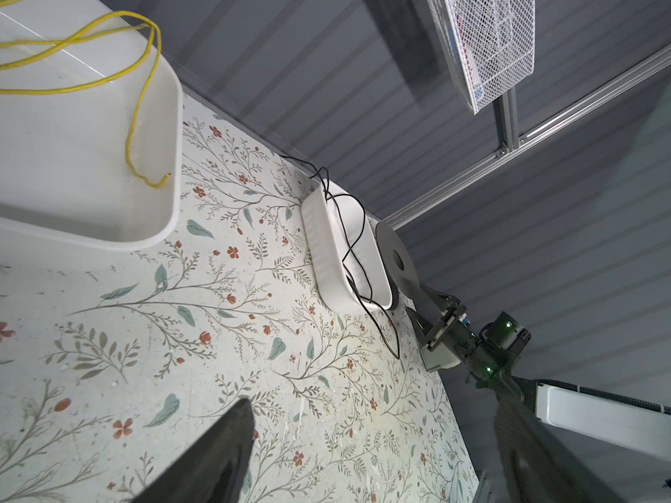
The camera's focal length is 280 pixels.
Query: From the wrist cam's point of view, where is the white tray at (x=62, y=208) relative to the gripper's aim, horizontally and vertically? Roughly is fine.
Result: 0.25 m to the left, then 0.02 m up
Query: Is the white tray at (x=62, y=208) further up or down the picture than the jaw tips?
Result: up
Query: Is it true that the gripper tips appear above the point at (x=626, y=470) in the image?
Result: yes
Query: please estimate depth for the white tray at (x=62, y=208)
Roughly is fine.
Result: 0.22 m
